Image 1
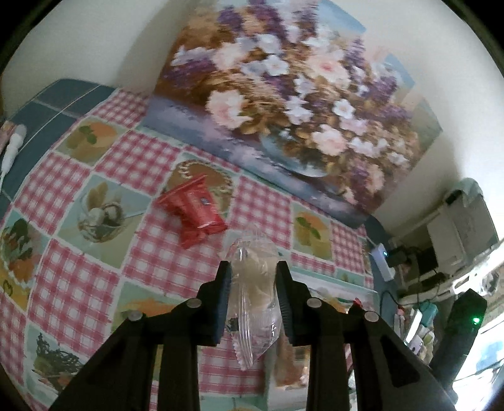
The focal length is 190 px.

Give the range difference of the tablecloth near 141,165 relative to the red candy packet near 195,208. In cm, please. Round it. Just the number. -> 4
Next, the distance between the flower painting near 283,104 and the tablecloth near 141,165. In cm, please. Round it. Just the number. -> 27
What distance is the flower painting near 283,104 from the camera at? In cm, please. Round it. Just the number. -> 30
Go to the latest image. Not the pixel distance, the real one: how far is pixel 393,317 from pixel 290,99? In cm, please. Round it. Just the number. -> 64
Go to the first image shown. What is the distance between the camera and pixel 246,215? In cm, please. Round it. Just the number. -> 33
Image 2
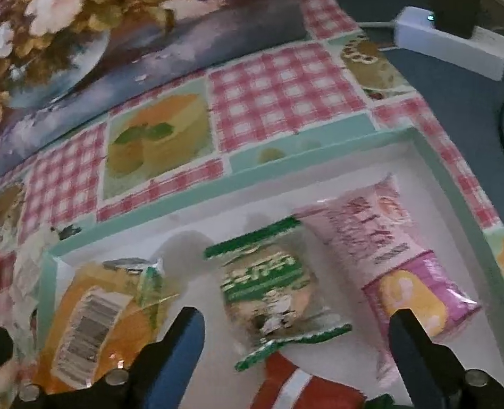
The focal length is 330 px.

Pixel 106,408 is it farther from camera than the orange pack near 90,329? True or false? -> false
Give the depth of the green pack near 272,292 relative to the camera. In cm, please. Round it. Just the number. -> 17
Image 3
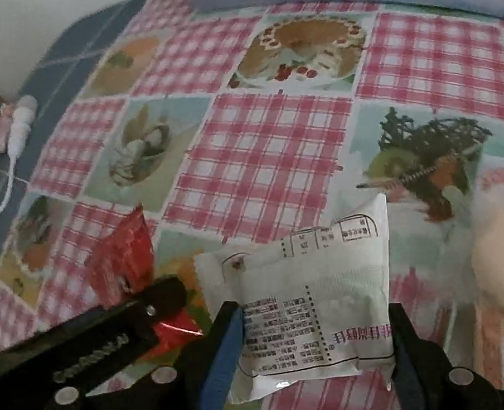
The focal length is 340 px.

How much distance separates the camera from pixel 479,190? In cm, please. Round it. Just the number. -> 14
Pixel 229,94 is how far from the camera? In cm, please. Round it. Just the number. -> 29
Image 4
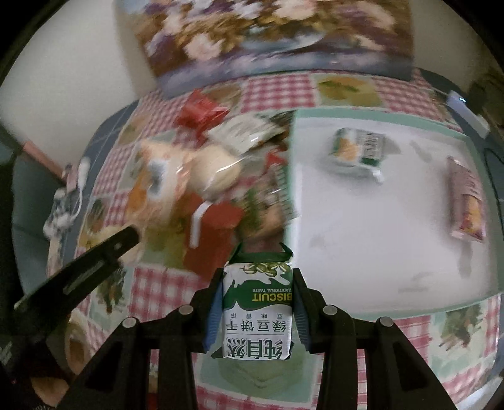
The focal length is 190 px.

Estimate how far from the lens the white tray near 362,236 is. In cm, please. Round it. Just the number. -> 17
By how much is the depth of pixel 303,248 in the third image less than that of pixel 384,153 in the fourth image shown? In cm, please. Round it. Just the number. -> 7
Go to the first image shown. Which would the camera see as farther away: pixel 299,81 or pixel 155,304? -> pixel 299,81
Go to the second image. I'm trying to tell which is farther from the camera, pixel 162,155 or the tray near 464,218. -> pixel 162,155
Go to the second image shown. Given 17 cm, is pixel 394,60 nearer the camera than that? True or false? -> false
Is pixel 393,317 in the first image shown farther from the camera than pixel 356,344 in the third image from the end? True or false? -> true
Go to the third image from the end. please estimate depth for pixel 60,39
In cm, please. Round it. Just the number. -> 28
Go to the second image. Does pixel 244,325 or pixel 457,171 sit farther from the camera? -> pixel 457,171
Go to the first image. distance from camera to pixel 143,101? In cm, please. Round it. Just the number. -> 34
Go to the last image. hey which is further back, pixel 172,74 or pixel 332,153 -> pixel 172,74
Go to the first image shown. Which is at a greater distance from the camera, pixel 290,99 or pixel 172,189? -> pixel 290,99
